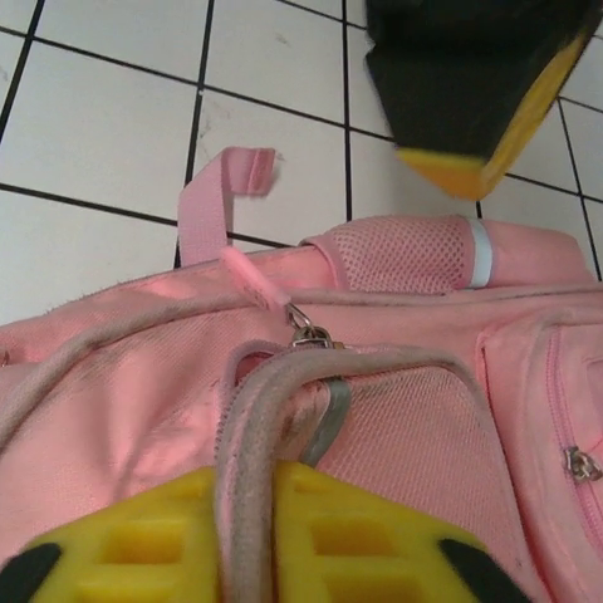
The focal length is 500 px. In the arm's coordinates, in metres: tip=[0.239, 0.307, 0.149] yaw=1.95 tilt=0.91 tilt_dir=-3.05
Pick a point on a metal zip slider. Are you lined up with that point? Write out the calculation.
Metal zip slider: at (581, 464)
Going straight down, the gripper lands at: (244, 489)
Offset right in the picture: about 0.157 m
Offset up in the picture: about 0.012 m
Picture right, in the arm's axes = (cos(yaw), sin(yaw)) = (cos(1.95), sin(1.95)) = (-0.370, 0.929)
Picture up, in the arm's axes = (-sin(yaw), cos(yaw)) = (-0.929, -0.370)
Move = offset right * picture right + offset up * picture up = 0.157 * (-0.370, 0.929) + 0.012 * (-0.929, -0.370) = (-0.069, 0.141) m
Goal = tip + move = (0.239, 0.307) + (-0.069, 0.141) = (0.170, 0.448) m
Length of the move = sqrt((-0.069)^2 + 0.141^2) = 0.157 m
Lined up (within 0.02 m)? 0.157 >= 0.02, so no
